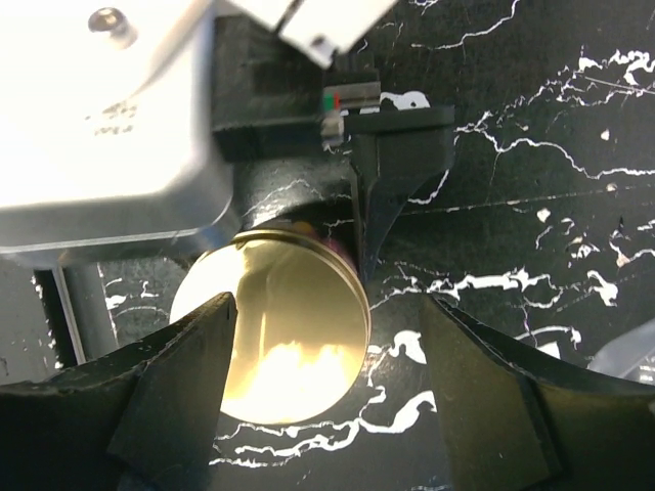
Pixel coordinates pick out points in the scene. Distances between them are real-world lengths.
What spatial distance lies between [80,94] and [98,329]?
242 mm

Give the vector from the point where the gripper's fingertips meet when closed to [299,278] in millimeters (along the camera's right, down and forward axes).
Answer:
(-11, -8, 9)

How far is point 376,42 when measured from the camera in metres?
0.203

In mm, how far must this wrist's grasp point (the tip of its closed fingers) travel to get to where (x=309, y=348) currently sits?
26

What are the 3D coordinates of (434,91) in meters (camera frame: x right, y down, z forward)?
(0.053, -0.082, 0.205)

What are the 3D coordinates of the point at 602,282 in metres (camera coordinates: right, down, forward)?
(0.147, 0.018, 0.216)

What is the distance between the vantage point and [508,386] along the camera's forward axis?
2.97 inches

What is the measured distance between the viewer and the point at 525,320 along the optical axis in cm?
22.3

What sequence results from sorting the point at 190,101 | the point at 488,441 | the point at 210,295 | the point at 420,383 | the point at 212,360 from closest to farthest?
1. the point at 190,101
2. the point at 488,441
3. the point at 212,360
4. the point at 210,295
5. the point at 420,383

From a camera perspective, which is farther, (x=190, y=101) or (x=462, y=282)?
(x=462, y=282)

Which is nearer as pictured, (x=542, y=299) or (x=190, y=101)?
(x=190, y=101)

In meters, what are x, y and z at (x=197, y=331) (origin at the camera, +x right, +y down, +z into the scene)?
(-0.037, 0.022, 0.109)

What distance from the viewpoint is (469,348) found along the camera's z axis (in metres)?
0.096

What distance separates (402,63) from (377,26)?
2.3cm

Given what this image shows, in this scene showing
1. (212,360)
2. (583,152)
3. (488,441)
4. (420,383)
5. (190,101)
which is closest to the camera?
(190,101)

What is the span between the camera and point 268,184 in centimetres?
22.2

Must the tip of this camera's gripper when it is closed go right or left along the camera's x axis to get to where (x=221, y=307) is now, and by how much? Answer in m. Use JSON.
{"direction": "left", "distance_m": 0.035}

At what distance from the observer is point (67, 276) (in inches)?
9.75

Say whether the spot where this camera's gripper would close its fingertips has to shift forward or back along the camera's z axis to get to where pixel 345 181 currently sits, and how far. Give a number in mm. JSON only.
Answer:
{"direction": "forward", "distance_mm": 69}

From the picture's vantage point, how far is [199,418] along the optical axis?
110 millimetres

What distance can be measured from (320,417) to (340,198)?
5.28 inches

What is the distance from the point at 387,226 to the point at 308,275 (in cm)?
3.9

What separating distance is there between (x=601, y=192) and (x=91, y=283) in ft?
0.970

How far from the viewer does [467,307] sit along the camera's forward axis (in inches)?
8.85

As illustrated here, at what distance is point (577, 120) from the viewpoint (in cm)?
20.2

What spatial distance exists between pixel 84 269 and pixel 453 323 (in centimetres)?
22.9

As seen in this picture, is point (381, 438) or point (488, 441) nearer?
point (488, 441)
